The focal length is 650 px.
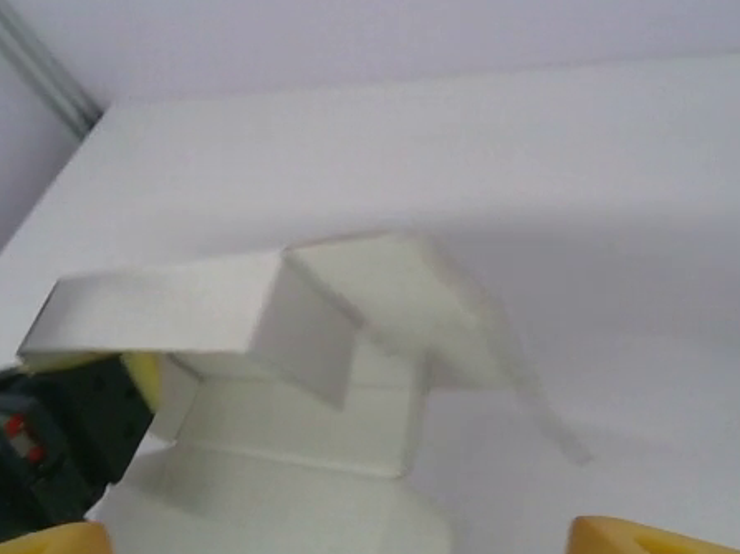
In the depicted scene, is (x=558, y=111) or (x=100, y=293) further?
(x=558, y=111)

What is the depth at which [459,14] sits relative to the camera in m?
0.535

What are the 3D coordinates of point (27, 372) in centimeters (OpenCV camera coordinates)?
(-14.1, 3.9, 25.6)

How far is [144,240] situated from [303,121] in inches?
7.45

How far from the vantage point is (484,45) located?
0.552 metres

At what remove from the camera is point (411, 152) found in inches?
21.36

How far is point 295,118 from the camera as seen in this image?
63.5cm

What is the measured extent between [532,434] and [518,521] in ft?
0.163

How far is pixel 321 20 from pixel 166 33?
0.179m

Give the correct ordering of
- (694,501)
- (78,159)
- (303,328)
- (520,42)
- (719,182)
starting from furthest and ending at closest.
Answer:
(78,159) → (520,42) → (719,182) → (694,501) → (303,328)

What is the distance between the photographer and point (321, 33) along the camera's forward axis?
0.595m

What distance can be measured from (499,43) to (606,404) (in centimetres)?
32.3

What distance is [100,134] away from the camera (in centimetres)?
75.7

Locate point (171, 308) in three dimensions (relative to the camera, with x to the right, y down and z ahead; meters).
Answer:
(-0.067, 0.011, 0.213)

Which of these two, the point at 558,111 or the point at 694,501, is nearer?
the point at 694,501

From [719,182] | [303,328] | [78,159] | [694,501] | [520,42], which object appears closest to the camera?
[303,328]

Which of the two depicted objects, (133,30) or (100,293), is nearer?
(100,293)

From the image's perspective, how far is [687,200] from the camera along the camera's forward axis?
0.424 meters

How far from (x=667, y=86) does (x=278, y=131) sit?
1.106 ft

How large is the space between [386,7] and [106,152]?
0.369 metres

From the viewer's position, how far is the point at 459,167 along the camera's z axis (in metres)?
0.513

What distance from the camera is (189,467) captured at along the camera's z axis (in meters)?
0.279

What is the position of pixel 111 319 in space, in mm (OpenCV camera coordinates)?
(-93, 15, 226)
